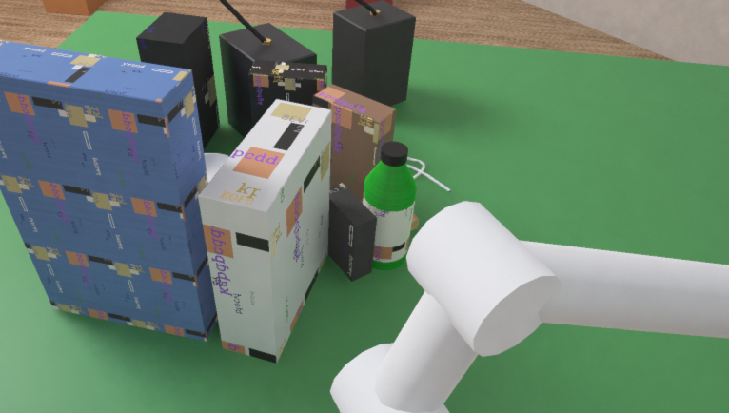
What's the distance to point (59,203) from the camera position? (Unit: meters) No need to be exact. About 0.52m from the camera.
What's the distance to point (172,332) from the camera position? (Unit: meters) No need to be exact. About 0.62m from the camera.
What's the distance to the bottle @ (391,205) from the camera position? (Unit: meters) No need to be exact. About 0.64m from the camera.
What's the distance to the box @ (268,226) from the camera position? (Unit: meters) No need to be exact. About 0.48m from the camera.
